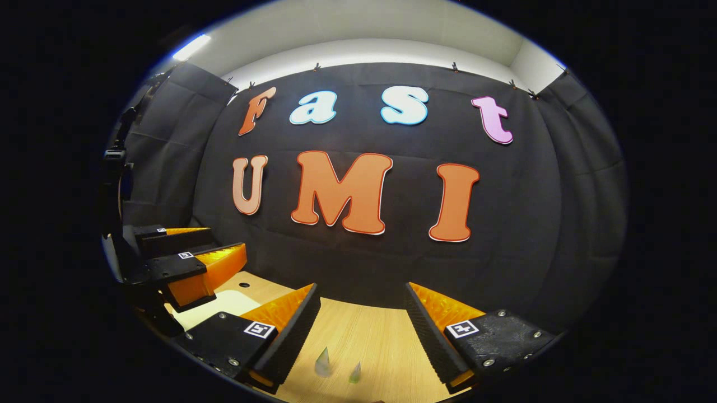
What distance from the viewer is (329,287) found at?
649 mm

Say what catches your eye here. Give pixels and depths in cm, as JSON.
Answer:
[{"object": "table", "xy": [369, 341], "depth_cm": 41.1}]

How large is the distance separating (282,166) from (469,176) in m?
0.72

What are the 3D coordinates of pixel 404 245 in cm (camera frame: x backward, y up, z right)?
(-58.1, -14.8, 14.8)

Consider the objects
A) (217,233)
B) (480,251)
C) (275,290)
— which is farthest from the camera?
(217,233)

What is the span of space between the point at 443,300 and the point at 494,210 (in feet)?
1.95

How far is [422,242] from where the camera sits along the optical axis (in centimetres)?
56.9

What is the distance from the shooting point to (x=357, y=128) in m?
0.62

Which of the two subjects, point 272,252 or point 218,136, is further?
point 218,136

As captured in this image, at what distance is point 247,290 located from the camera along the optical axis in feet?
1.91

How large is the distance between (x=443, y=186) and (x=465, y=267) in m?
0.35

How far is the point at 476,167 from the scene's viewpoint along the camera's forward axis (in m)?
0.53

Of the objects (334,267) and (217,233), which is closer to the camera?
(334,267)

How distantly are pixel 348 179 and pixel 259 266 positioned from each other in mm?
617

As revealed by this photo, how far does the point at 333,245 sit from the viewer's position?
0.63 metres

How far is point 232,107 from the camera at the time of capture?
78.7cm

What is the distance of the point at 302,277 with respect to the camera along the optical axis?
2.201ft

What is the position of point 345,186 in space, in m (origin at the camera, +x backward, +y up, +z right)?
(-0.611, 0.081, -0.053)
